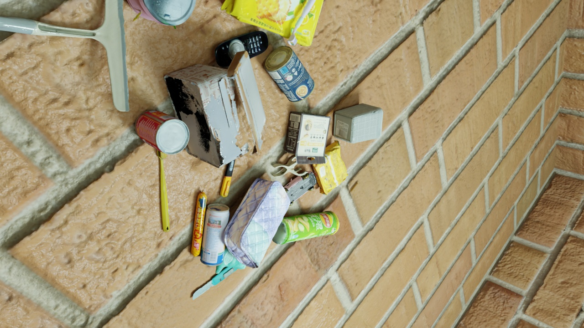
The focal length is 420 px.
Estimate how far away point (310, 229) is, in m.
1.121
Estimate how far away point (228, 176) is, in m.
0.949
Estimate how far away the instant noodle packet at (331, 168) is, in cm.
117.8
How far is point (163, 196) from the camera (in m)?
0.846
